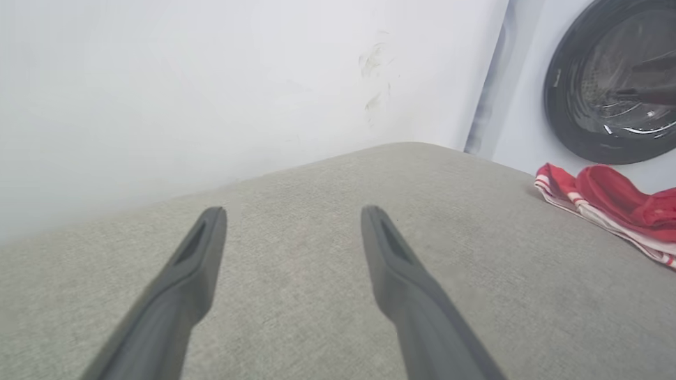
The white washing machine near (601, 72) is more remote from the camera than the garment near (650, 215) by 62.1 cm.
Of the white wall near (139, 58) and the surface at (476, 7), the camera is closer to the white wall near (139, 58).
Relative to the camera, the surface at (453, 8) sits at a depth of 86.3 cm.
Comparing the surface at (496, 35) with the surface at (266, 51), the nearer to the camera is the surface at (266, 51).
distance from the white washing machine near (601, 72) to the surface at (266, 51) is roughly 95.2 cm
Judging by eye, the surface at (496, 3) is 99.4 cm from the camera.
The camera is separated from the surface at (43, 344) by 16.8 cm.
The distance between the lens and the surface at (516, 226) is 35.8 cm.
